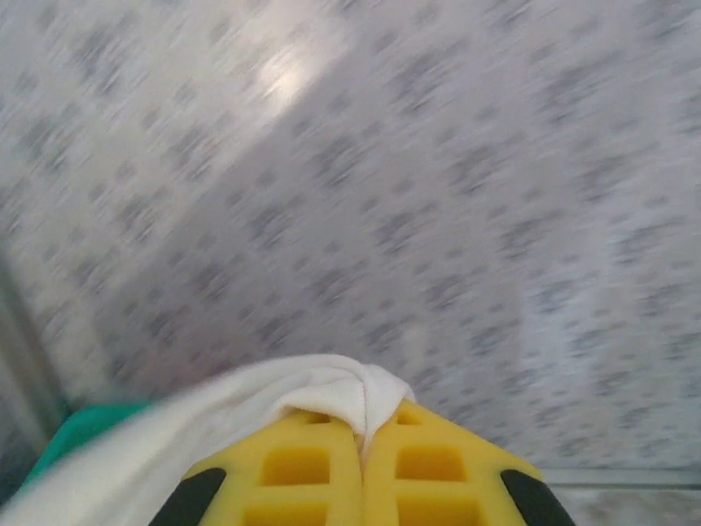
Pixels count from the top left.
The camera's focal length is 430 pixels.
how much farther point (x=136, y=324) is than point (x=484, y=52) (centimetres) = 13.2
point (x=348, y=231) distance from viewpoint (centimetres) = 39.1
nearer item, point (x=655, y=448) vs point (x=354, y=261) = point (x=354, y=261)
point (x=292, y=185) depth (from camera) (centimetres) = 36.5
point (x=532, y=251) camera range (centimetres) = 40.9
